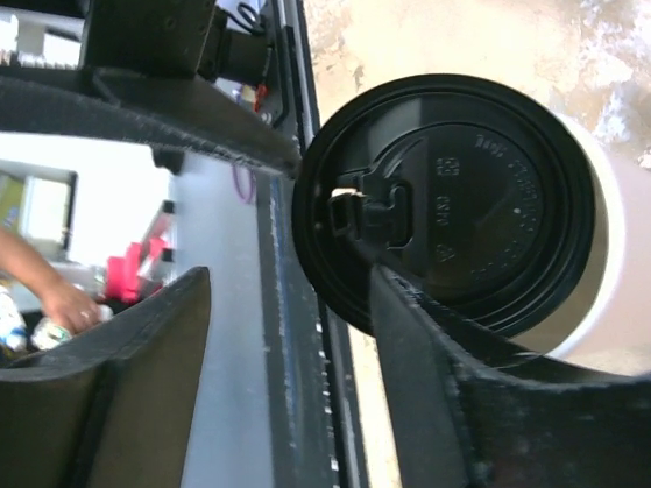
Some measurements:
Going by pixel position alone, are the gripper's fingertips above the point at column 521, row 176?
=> No.
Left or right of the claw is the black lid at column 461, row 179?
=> I'd say right.
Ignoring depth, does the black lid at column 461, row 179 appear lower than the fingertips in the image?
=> No.
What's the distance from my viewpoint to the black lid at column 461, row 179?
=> The depth is 15 centimetres.
